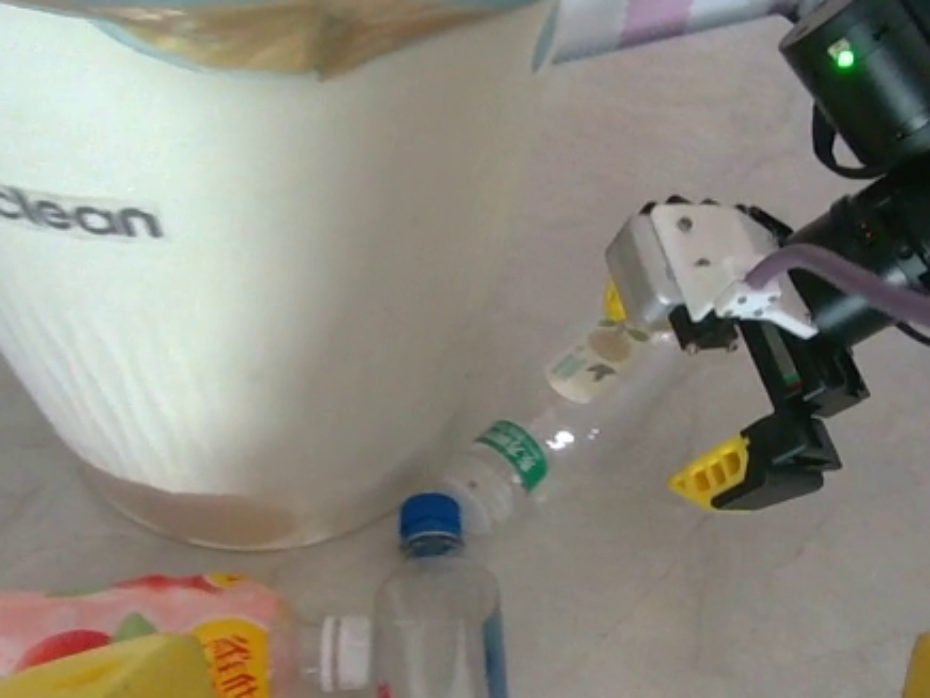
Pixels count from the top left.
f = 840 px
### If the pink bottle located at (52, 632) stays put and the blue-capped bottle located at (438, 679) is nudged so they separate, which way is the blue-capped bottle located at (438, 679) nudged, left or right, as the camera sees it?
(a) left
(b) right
(b)

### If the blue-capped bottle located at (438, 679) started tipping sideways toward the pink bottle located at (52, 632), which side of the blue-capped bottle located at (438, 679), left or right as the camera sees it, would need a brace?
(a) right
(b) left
(b)

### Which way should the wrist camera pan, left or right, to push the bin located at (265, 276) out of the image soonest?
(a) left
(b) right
(b)

